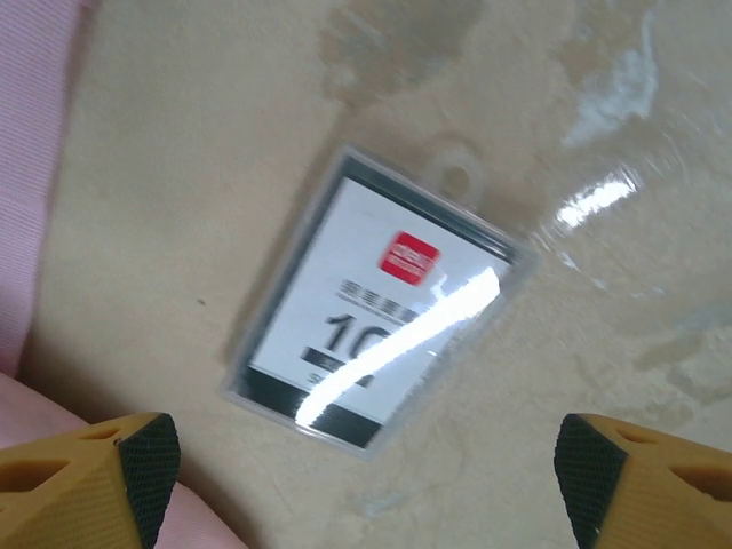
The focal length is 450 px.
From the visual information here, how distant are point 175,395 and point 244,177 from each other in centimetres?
8.6

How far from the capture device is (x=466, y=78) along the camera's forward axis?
0.101 metres

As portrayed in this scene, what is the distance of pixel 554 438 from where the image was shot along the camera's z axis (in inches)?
5.96

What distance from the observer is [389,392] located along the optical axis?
13.5cm

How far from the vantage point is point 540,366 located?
0.137 m

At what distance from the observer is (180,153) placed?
0.377 ft

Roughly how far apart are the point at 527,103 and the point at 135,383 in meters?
0.150

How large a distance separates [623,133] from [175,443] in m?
0.122

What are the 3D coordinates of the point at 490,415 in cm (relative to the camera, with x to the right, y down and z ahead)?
(4.2, 4.8, 14.9)

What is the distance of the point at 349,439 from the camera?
146 mm

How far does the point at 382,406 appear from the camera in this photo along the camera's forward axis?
13.8 centimetres

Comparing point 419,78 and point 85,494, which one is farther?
point 419,78

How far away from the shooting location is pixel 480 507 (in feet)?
0.564

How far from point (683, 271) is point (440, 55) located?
0.085 metres

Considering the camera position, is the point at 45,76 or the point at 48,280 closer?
the point at 45,76

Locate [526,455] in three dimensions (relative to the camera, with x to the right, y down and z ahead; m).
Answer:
(0.057, 0.064, 0.157)

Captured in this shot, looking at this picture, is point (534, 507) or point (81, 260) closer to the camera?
point (81, 260)
